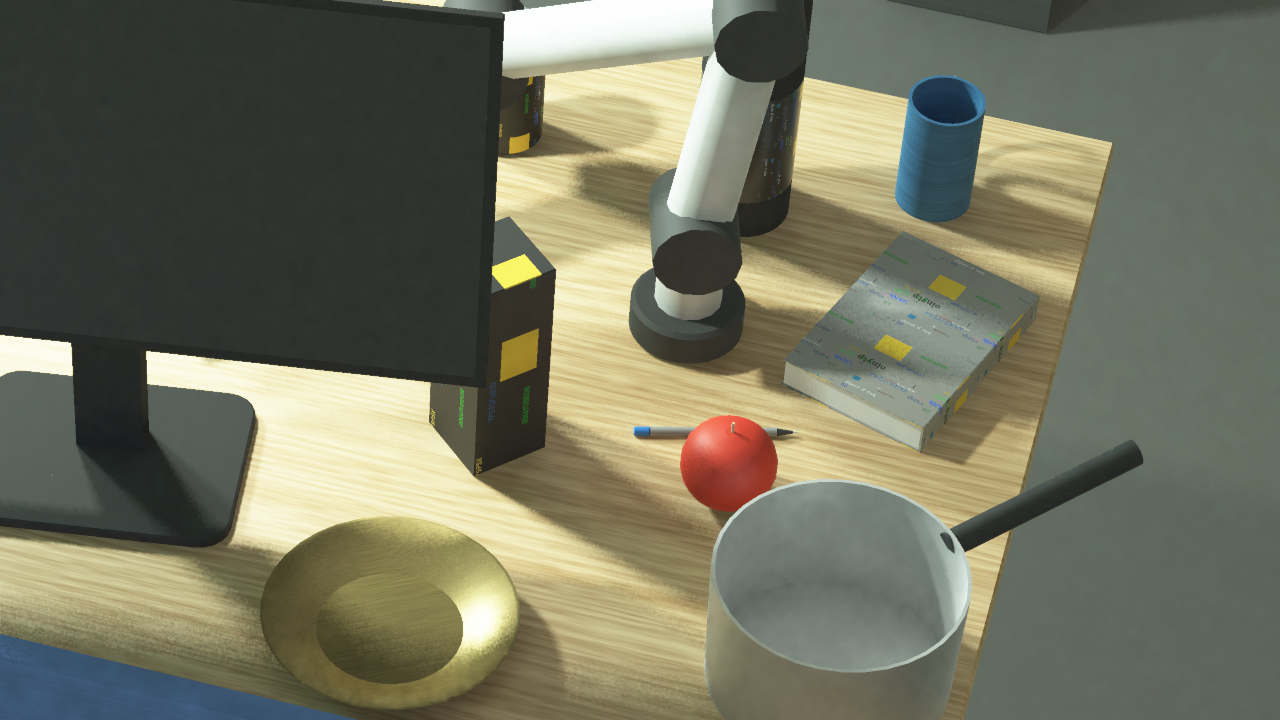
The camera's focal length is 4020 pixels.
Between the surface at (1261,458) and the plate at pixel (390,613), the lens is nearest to the plate at pixel (390,613).
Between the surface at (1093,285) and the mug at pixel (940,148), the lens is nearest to the mug at pixel (940,148).
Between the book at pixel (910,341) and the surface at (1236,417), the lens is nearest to the book at pixel (910,341).
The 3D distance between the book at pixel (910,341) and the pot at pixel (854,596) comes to 28 centimeters.
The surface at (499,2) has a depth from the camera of 338 centimeters.
